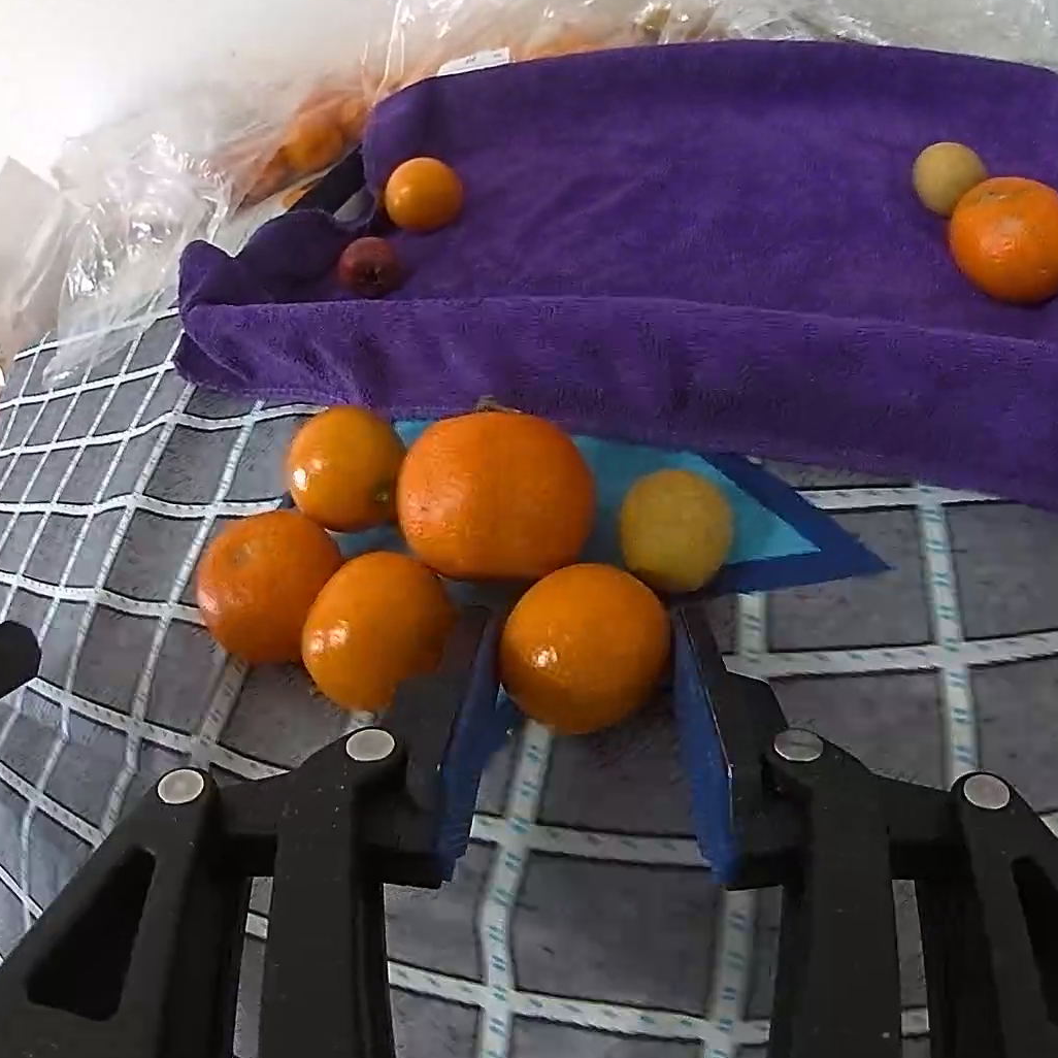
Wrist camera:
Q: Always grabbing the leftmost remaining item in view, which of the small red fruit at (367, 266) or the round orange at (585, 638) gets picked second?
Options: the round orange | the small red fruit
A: the round orange
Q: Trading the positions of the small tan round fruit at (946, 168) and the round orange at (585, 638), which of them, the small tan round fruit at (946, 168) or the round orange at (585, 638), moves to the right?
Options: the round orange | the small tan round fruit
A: the round orange
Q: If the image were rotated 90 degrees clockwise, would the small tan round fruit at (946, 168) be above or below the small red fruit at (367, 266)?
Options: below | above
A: below
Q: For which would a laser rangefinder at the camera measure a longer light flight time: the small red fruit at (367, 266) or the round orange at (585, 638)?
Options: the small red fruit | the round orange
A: the small red fruit
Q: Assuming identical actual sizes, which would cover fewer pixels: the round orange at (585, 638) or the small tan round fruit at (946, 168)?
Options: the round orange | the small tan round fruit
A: the small tan round fruit
